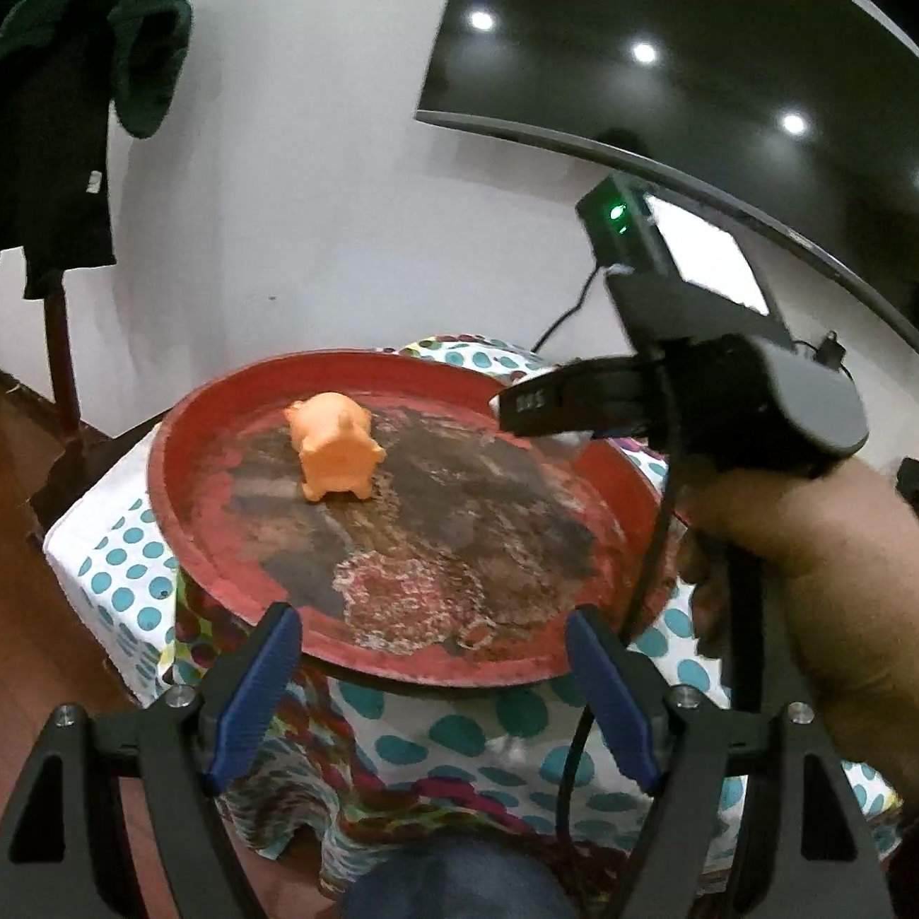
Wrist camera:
gripper aperture needed for the orange toy pig at (337, 445), in cm? Answer in JSON. Answer: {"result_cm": 4.4}
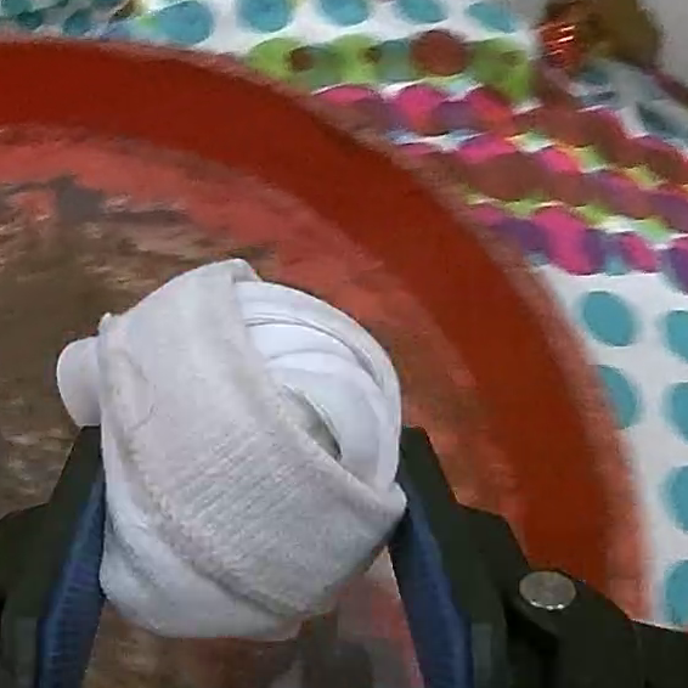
gripper aperture needed for the rolled white sock at (242, 454), in cm? Answer in JSON. Answer: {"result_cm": 4.2}
